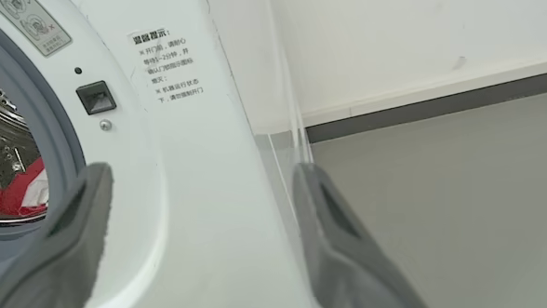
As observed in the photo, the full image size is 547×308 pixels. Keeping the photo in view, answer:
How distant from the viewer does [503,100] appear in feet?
3.154

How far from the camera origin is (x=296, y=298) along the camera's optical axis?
39.9 centimetres

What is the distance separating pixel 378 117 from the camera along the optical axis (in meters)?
0.993

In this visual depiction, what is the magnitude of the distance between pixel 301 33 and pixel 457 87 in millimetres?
314

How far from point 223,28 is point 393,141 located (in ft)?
2.400

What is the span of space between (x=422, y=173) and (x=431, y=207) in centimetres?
8.8

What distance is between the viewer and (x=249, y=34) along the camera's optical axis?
0.380m

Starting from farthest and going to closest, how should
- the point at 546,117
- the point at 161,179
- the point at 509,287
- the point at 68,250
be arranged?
the point at 546,117 → the point at 509,287 → the point at 161,179 → the point at 68,250

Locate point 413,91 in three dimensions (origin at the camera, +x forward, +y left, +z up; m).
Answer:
(0.947, -0.267, 0.123)

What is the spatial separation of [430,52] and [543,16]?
189 mm

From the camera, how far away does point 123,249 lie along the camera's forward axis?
1.287 ft

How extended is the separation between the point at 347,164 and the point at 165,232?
634 millimetres

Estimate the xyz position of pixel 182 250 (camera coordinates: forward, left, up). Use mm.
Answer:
(364, 74, -78)

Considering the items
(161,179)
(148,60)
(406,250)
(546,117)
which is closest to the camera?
(148,60)

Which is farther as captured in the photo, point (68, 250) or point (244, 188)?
point (244, 188)

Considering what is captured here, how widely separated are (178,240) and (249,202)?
0.070 metres

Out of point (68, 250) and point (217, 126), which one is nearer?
point (68, 250)

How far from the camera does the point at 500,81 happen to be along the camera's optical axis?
925 mm

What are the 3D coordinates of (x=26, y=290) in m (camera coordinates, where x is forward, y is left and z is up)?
(0.069, 0.040, -0.022)

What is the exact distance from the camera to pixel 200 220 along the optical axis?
34.4 centimetres

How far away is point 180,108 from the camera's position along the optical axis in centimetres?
28.6

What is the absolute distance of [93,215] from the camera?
89mm

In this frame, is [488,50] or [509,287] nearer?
[509,287]
